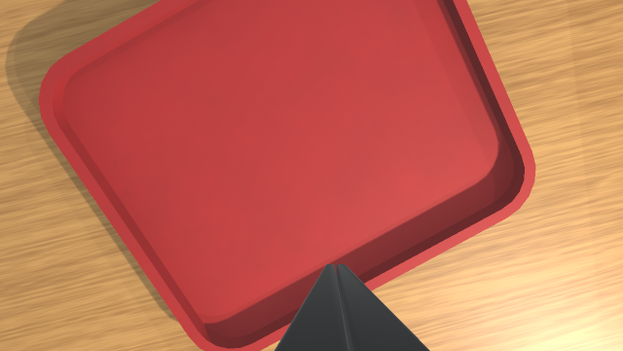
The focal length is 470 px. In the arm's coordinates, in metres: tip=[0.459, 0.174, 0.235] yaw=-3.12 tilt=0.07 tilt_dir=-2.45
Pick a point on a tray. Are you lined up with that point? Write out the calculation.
Tray: at (286, 147)
Where the gripper would land: (303, 166)
Error right in the picture: about -0.011 m
Error up in the picture: about 0.013 m
Picture right, in the arm's axes = (cos(yaw), sin(yaw)) = (cos(-3.12), sin(-3.12)) = (-1.000, -0.022)
Picture up, in the arm's axes = (-sin(yaw), cos(yaw)) = (0.022, -1.000)
Move = error right * picture right + error up * picture up = -0.011 * (-1.000, -0.022) + 0.013 * (0.022, -1.000) = (0.011, -0.013) m
Target = tip + move = (0.459, 0.174) + (0.011, -0.013) = (0.470, 0.161) m
Distance to move = sqrt(0.011^2 + (-0.013)^2) = 0.017 m
Lined up (within 0.02 m)? 0.017 < 0.02, so yes
